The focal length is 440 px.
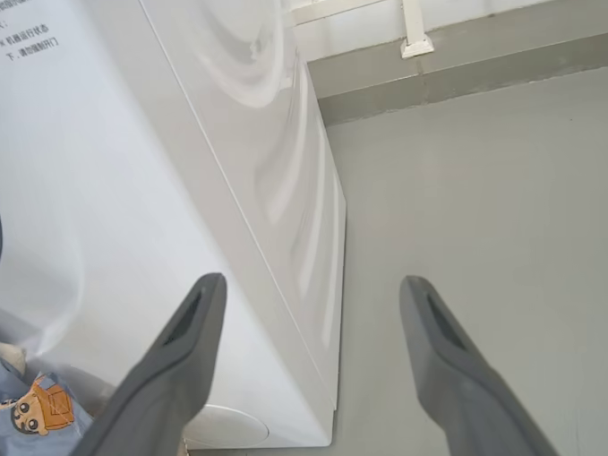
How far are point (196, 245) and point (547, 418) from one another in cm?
36.7

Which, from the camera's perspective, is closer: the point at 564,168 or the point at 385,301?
the point at 385,301

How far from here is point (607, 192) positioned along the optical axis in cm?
60.0

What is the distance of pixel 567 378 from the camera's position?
0.432 meters

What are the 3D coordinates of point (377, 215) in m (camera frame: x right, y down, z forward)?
(0.120, -0.021, 0.711)

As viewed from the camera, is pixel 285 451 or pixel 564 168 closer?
pixel 285 451

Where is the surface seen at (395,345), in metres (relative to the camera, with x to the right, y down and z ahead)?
(0.109, 0.139, 0.523)

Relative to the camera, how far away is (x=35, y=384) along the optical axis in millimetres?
352

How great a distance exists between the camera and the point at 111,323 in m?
0.327

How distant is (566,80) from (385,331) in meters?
0.659

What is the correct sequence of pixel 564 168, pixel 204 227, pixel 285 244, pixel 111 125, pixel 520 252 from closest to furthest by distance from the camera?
pixel 111 125, pixel 204 227, pixel 285 244, pixel 520 252, pixel 564 168

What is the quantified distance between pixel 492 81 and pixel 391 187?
33.9 cm

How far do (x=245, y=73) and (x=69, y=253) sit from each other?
0.636 feet

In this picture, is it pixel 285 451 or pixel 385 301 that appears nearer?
pixel 285 451

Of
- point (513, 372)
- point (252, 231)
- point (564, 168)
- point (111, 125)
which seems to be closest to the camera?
point (111, 125)

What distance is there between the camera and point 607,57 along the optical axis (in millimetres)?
823

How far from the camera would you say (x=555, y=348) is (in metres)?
0.459

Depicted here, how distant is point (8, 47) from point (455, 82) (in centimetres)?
83.6

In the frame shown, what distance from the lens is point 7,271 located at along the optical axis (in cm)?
33.1

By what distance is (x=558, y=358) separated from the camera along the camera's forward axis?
17.72 inches

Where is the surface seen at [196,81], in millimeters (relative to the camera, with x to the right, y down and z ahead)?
(-67, -91, 269)

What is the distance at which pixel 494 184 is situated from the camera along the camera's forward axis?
26.93 inches

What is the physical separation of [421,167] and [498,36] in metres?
0.379
